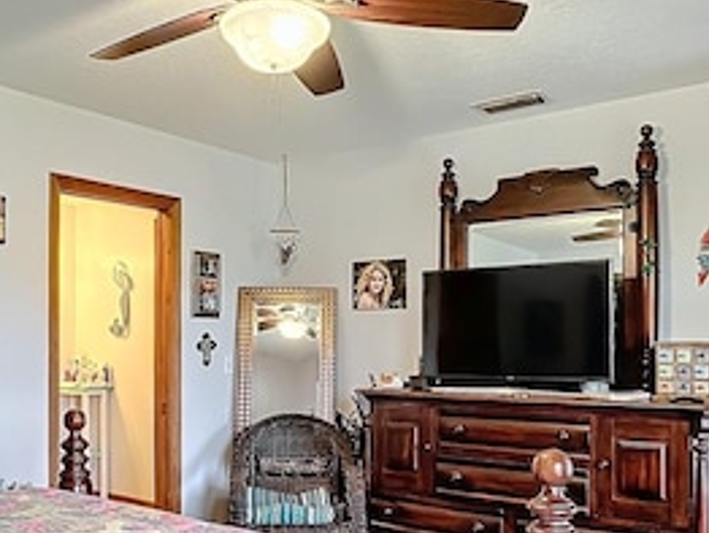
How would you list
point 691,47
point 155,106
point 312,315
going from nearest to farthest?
1. point 691,47
2. point 155,106
3. point 312,315

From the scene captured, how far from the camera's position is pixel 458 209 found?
4638 mm

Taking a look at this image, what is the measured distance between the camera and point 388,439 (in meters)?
4.09

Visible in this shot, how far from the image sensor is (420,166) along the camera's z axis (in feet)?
16.0

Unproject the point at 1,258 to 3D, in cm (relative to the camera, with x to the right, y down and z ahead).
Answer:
(-171, -3, 376)

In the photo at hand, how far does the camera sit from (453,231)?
4.63 m

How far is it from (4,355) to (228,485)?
1.68 m

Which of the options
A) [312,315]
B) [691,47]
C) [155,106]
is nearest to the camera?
[691,47]

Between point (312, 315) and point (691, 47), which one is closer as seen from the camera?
point (691, 47)

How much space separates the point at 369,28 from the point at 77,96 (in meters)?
1.62

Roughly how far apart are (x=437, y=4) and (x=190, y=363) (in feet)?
10.1

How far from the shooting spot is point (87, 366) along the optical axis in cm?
571

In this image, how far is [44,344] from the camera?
154 inches

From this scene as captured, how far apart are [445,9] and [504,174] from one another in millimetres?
2380

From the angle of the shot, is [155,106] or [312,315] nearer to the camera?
[155,106]

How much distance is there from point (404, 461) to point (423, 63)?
1.90m

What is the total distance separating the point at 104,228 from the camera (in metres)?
5.77

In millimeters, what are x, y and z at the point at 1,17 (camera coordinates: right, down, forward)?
(-1329, -917, 3006)

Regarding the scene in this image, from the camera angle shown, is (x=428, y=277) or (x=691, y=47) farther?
(x=428, y=277)

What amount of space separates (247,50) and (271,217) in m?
3.25

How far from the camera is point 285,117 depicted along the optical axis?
4.39m

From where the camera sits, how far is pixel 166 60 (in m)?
3.48

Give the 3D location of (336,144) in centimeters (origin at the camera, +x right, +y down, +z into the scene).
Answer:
(-13, -72, 500)
